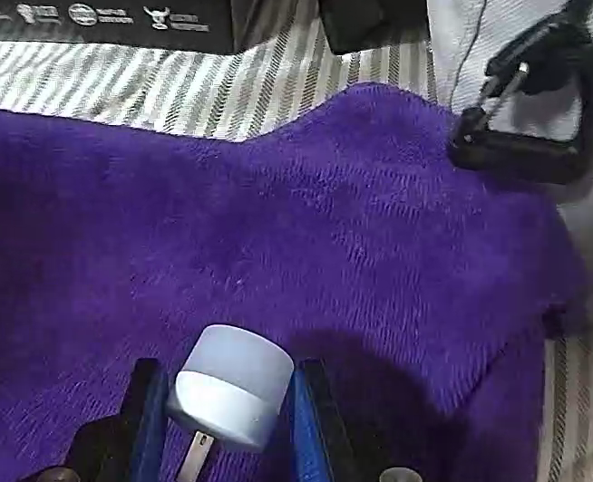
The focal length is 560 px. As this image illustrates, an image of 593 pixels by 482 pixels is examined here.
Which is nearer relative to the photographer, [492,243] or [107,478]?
[107,478]

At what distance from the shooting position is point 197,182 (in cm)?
14.5

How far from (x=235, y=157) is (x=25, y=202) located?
0.071m

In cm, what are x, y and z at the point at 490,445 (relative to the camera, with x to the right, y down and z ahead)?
(4.4, 4.5, 11.2)

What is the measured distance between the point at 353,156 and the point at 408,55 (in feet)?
0.334

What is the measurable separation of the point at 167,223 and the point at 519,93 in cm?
9.8

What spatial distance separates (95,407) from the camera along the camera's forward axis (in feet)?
0.450

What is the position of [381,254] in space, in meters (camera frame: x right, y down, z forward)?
(0.022, 0.003, 0.141)

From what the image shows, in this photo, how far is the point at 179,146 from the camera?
5.66 inches

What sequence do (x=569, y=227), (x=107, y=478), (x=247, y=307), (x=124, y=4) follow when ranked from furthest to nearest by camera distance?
(x=124, y=4) → (x=247, y=307) → (x=569, y=227) → (x=107, y=478)

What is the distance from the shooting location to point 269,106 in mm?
206

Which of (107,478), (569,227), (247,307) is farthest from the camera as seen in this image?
(247,307)

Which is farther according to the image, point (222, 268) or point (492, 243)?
point (222, 268)

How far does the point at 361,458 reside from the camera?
8.4 centimetres

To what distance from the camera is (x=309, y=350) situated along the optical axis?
14.5 centimetres

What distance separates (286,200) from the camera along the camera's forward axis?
143 mm

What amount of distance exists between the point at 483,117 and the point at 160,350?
10.0 centimetres

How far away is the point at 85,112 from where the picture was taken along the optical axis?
20.3cm

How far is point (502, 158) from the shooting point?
0.355ft

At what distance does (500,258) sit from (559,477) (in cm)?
6.9

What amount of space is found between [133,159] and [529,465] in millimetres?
125

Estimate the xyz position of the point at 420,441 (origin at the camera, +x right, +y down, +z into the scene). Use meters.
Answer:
(0.032, 0.050, 0.131)
